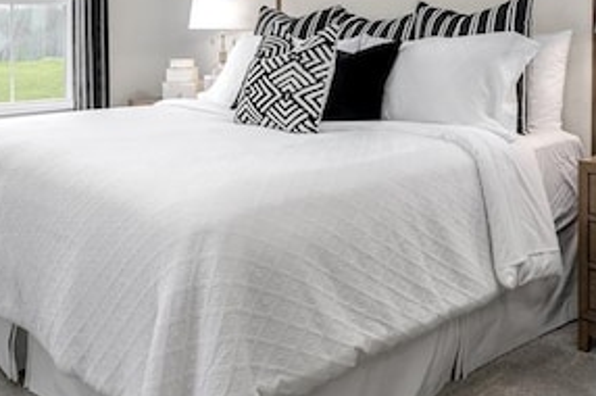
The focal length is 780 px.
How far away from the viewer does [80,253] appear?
1995mm

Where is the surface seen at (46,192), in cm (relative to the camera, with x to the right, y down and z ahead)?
(-70, -2, 221)

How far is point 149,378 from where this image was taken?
1.65 meters

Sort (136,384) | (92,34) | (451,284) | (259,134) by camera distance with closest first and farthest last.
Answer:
(136,384), (451,284), (259,134), (92,34)

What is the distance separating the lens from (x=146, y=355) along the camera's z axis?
1742mm

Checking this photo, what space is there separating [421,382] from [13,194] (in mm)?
1318

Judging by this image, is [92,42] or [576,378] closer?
[576,378]

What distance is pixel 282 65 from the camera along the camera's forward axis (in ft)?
9.66

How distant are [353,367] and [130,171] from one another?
766 mm

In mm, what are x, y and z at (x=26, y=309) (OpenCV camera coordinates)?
(-754, 303, 2219)

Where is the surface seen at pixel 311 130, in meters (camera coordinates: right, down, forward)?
(0.05, -0.25, 2.78)

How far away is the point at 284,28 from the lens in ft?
12.0

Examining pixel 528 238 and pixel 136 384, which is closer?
pixel 136 384

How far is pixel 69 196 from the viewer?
2.12 m

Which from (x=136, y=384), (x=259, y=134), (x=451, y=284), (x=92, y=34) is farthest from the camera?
(x=92, y=34)

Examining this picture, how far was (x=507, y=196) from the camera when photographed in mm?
2466

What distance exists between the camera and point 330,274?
192 cm

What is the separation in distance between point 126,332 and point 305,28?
7.24 feet

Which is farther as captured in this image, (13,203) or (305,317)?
(13,203)

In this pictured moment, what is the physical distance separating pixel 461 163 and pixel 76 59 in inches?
124

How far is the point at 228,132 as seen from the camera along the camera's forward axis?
9.08ft

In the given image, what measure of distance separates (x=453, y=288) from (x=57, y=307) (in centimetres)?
108

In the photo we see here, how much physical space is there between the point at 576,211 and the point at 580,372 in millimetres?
644
